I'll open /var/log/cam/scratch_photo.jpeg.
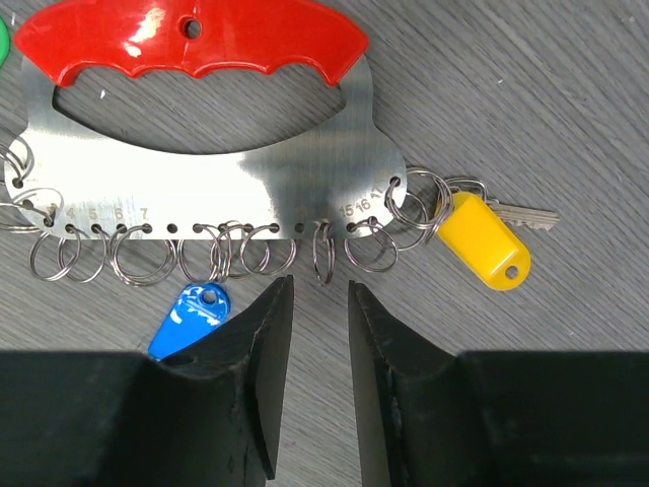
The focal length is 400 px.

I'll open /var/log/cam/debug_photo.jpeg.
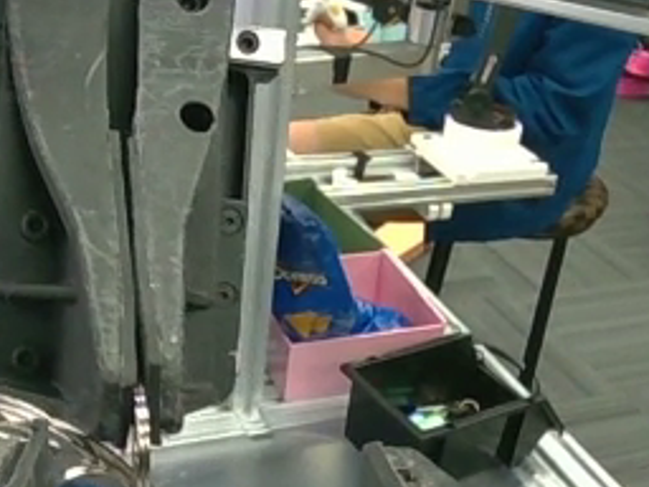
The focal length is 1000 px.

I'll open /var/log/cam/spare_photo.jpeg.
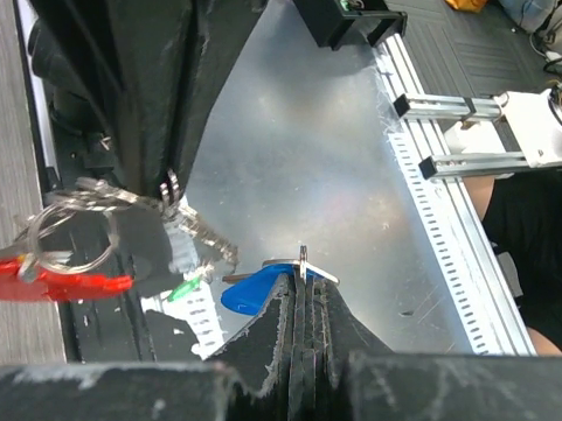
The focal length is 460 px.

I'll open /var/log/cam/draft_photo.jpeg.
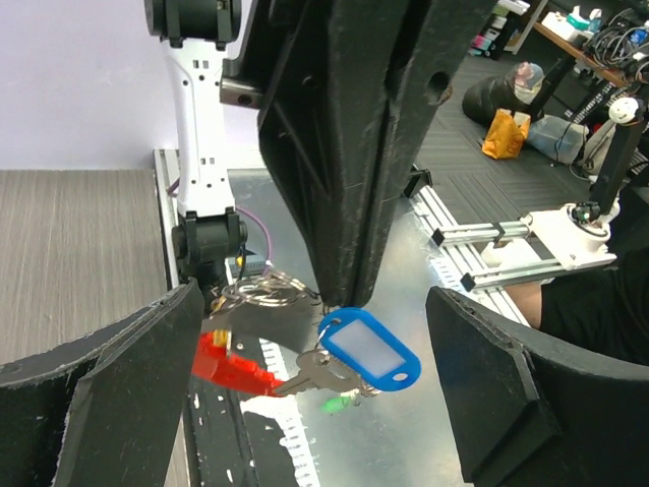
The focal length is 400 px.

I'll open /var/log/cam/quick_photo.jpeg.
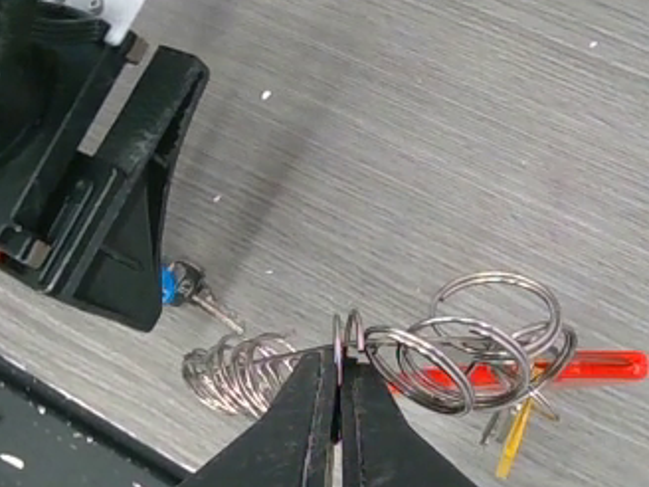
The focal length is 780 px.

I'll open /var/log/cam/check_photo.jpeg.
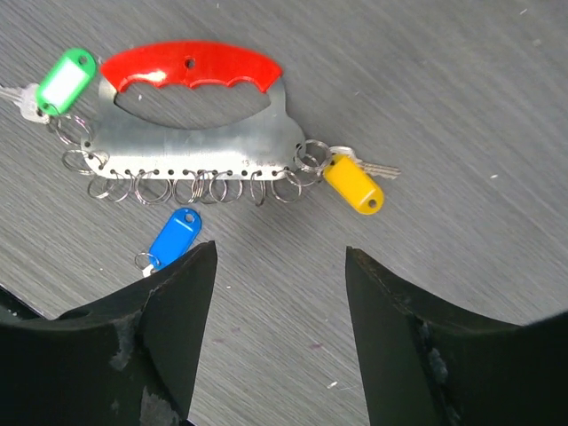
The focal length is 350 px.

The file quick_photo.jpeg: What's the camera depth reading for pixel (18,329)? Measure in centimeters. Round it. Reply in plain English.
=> Maybe 41 cm.
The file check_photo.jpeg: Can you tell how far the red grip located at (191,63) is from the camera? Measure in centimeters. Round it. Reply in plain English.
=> Roughly 23 cm from the viewpoint.
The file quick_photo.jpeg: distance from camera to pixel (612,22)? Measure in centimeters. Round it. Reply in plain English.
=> About 40 cm from the camera.
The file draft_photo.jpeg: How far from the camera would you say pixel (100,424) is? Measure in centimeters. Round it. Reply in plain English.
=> Somewhere near 8 cm.
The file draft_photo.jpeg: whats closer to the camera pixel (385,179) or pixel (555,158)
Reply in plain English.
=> I'd say pixel (385,179).
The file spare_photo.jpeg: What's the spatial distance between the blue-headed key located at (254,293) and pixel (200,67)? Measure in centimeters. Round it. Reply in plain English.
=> approx 8 cm
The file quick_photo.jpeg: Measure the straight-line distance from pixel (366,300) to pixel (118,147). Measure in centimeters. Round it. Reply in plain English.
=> Around 16 cm.
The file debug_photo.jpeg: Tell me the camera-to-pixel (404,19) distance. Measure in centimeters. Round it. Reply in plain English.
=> Around 103 cm.
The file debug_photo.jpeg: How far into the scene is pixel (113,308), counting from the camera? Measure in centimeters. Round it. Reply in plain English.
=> About 16 cm.
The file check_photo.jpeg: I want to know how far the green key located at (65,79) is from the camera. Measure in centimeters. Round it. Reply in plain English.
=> Roughly 23 cm.
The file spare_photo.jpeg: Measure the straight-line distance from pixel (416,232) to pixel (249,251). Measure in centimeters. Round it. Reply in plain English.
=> Best guess: 26 cm.
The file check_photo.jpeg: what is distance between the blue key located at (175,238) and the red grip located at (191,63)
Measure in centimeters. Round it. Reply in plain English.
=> Roughly 12 cm in a straight line.
